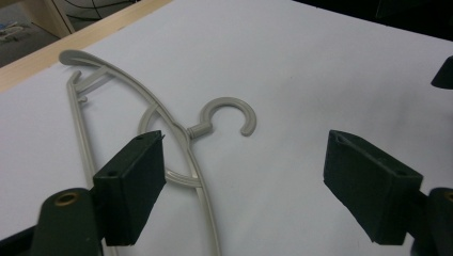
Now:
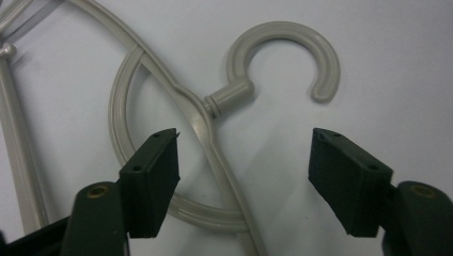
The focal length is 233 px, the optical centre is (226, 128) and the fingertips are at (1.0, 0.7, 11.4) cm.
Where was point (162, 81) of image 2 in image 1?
[166, 119]
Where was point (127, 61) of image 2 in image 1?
[149, 109]
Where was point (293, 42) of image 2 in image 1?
[234, 107]
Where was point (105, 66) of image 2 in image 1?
[135, 111]
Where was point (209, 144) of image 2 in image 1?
[187, 149]
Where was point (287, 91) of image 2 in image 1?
[229, 129]
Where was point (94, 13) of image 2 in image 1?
[132, 84]
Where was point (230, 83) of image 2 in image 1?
[200, 123]
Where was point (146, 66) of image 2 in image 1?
[159, 112]
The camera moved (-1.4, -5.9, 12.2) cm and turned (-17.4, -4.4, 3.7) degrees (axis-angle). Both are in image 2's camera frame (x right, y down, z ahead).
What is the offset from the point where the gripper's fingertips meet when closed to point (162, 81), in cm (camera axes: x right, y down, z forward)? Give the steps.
Same point in image 1: (166, 119)
Lens distortion: small
With the camera's turn undone = (166, 119) rotated by (17.4, 4.4, -3.7) degrees = (179, 49)
Shift in y = 49 − 81 = -32 px
Pixels from centre = 49 − 128 = -79 px
Depth = (focal length × move down − pixels from centre × move ahead) ÷ shift = (233 × (-5.9) − (-79) × 12.2) ÷ (-32) = (-1374.7 − (-963.8)) ÷ (-32) = -410.9 ÷ (-32) = 12.8 cm
Right of the camera = (x − centre x) × depth ÷ focal length = (162 − 226) × 12.8 ÷ 233 = -3.5 cm
Down from the camera = (y − centre y) × depth ÷ focal length = (81 − 128) × 12.8 ÷ 233 = -2.6 cm
From the fingertips = (right, down, depth) − fingertips = (-3.5, -2.6, 12.8) − (1.0, 0.7, 11.4) = (-4.5, -3.3, 1.4) cm
Would closing now pinch that exact spot? no
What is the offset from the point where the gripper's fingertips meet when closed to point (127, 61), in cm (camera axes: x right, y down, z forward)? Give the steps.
Same point in image 1: (149, 109)
Lens distortion: small
With the camera's turn undone = (149, 109) rotated by (17.4, 4.4, -3.7) degrees = (160, 40)
Shift in x = 160 − 127 = 33 px
Pixels from centre = 160 − 226 = -66 px
Depth = (focal length × move right − pixels from centre × move ahead) ÷ shift = (233 × (-1.4) − (-66) × 12.2) ÷ 33 = (-326.2 − (-805.2)) ÷ 33 = 479 ÷ 33 = 14.5 cm
Right of the camera = (x − centre x) × depth ÷ focal length = (127 − 226) × 14.5 ÷ 233 = -6.2 cm
Down from the camera = (y − centre y) × depth ÷ focal length = (61 − 128) × 14.5 ÷ 233 = -4.2 cm
From the fingertips = (right, down, depth) − fingertips = (-6.2, -4.2, 14.5) − (1.0, 0.7, 11.4) = (-7.2, -4.9, 3.1) cm
Would closing now pinch that exact spot? no
